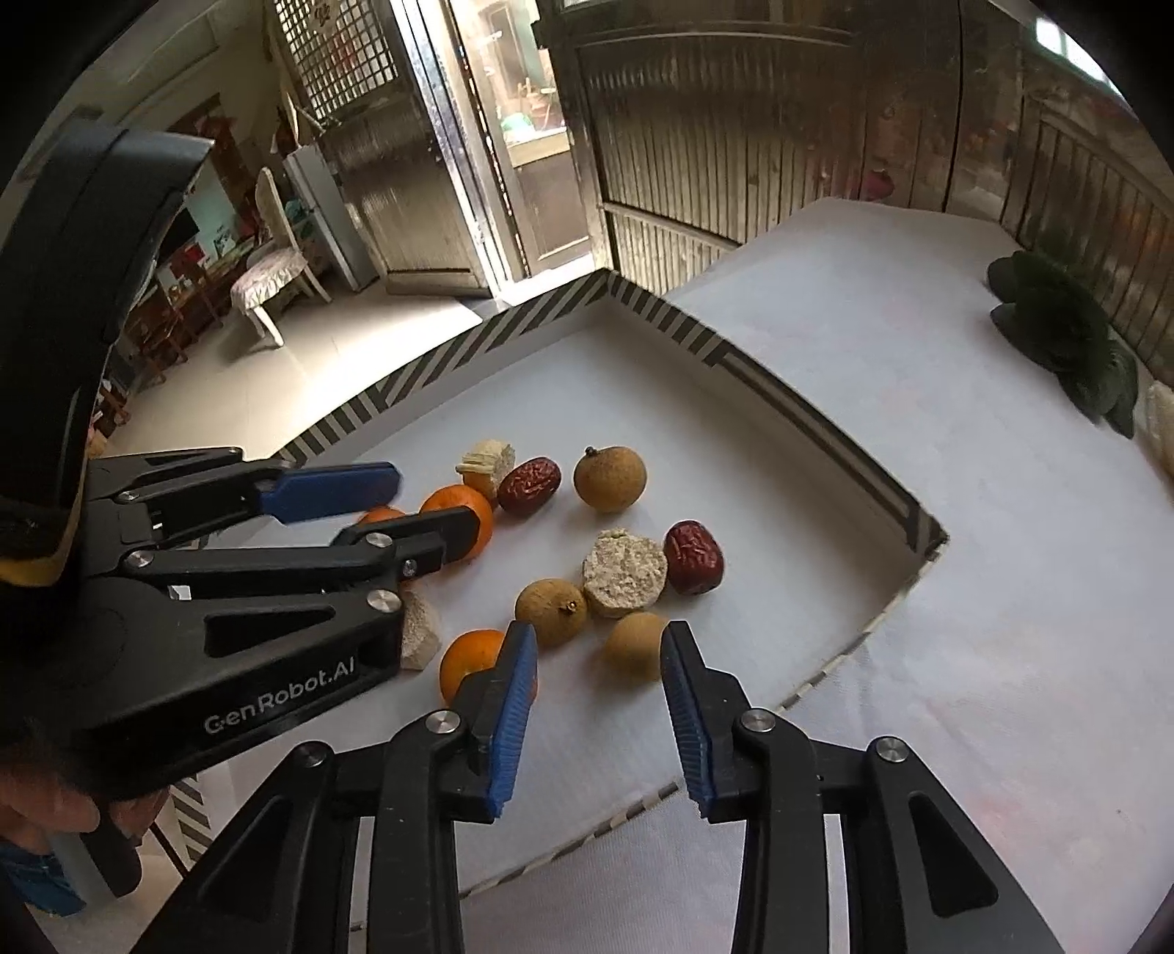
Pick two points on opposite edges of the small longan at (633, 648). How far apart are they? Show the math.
Real span ≈ 2.1 cm
Edges: (628, 675), (640, 611)
Span in pixels = √((640 − 628)² + (675 − 611)²) = 65 px
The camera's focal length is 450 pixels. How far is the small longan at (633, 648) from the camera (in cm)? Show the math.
Depth = focal length × real span ÷ span in pixels = 450 × 2.1 ÷ 65 = 14.5 cm
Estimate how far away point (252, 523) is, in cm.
21.2
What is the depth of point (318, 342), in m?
1.922
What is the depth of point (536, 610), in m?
0.148
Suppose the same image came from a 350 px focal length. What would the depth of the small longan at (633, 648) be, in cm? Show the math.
Depth = focal length × real span ÷ span in pixels = 350 × 2.1 ÷ 65 = 11.3 cm
